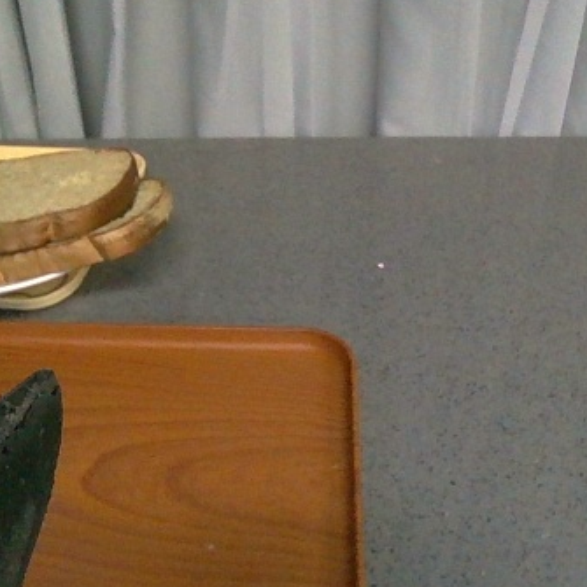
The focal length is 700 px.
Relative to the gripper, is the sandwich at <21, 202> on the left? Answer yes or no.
Yes.

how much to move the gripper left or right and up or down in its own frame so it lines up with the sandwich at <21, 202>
Left: 19cm, then down: 15cm.

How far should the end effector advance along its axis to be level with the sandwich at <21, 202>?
Approx. 34cm.

